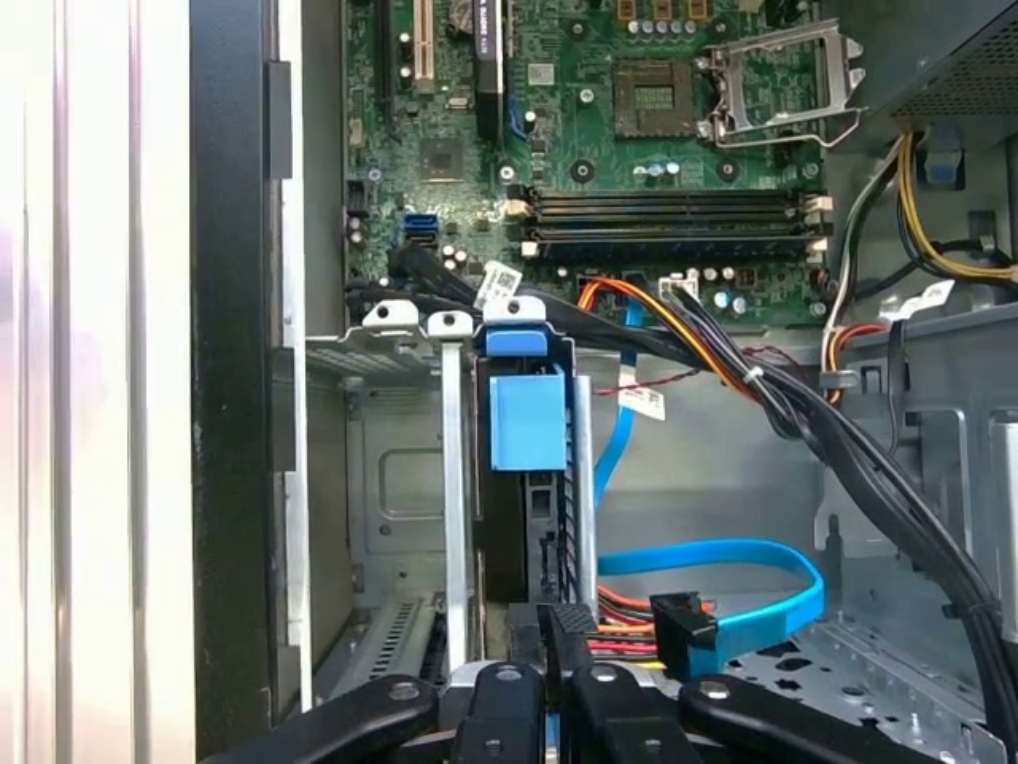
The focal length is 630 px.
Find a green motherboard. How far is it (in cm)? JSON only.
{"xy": [606, 104], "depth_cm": 32.2}
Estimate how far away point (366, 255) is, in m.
0.31
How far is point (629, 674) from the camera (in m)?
0.12
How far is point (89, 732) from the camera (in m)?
0.15
